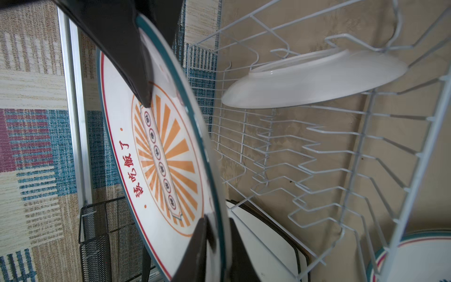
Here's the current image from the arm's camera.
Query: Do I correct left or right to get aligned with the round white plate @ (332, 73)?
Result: right
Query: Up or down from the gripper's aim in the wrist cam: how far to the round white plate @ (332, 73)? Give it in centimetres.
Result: up: 7.2 centimetres
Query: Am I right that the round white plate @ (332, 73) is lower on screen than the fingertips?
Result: no
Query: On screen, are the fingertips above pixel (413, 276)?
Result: yes
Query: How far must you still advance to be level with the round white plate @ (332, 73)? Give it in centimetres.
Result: 8.1 centimetres
